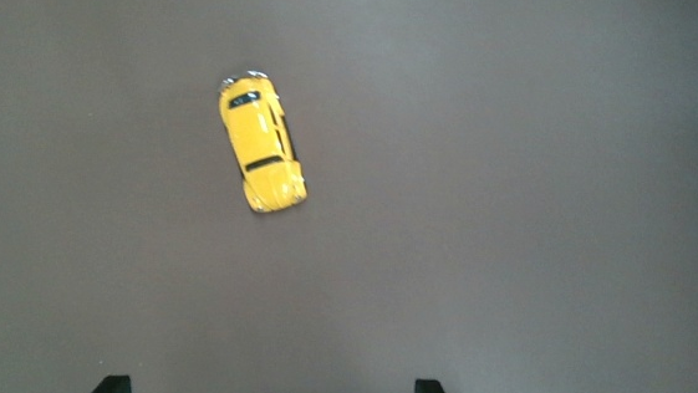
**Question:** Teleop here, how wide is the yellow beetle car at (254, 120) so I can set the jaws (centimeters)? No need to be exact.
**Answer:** 4 cm

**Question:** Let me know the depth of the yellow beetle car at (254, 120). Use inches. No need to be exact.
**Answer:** 14 in

